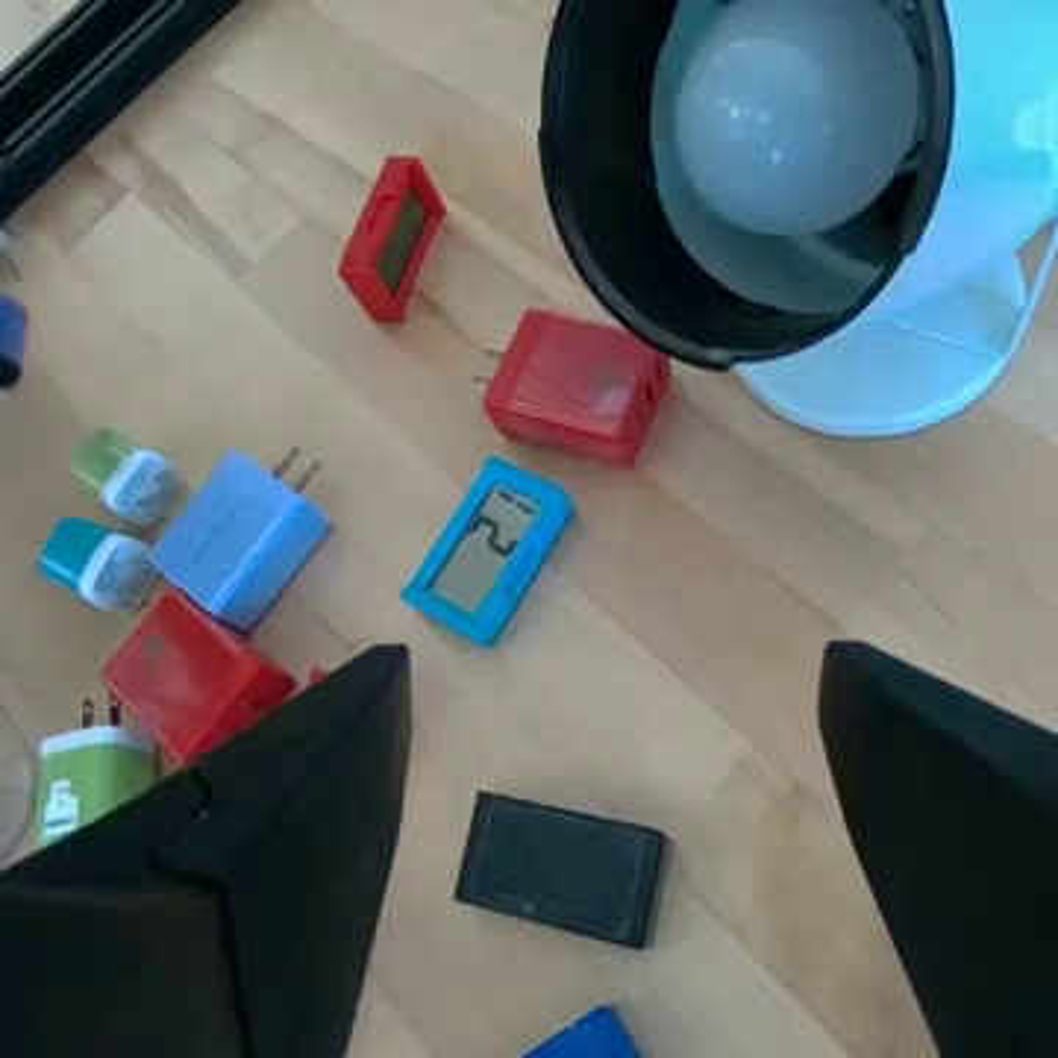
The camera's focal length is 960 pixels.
(1) Seen from the reverse side of a transparent slide of this photo, which side of the blue block at pixel column 251, row 527 is the red block at pixel column 583, row 380 on: right or left?
Solution: left
(2) If the blue block at pixel column 251, row 527 were turned to face away from the red block at pixel column 583, row 380, which way would it face in the image, right or left?
Solution: left
